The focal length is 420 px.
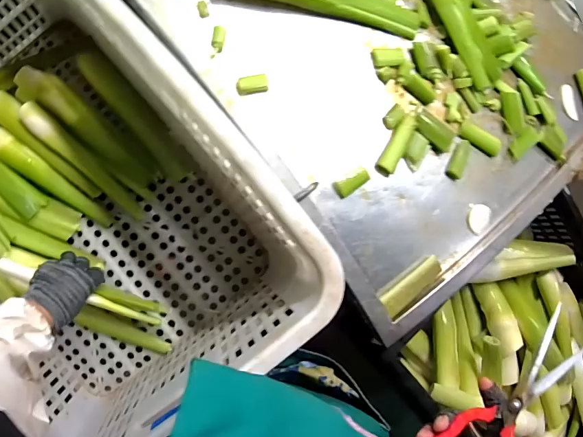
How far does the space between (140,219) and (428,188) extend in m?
0.417

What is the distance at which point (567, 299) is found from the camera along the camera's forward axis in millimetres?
628

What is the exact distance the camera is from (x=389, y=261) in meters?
0.455

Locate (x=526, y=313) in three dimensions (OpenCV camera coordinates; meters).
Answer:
(0.409, 0.150, 0.630)

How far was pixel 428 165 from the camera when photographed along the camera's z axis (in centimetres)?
46.2

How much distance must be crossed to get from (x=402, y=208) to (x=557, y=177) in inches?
9.29

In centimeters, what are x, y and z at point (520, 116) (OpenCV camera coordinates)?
(29.6, -13.0, 47.1)

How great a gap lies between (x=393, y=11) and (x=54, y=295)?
0.539 metres

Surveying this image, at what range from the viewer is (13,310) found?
38.8 centimetres

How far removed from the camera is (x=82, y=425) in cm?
48.7

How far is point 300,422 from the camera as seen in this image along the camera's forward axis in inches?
9.33

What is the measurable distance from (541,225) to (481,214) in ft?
0.946

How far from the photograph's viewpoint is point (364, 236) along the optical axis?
1.476 ft

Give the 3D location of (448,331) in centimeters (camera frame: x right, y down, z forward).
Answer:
(26.5, 18.0, 64.8)

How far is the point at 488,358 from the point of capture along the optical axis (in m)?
0.587

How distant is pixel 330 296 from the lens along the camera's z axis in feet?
1.180
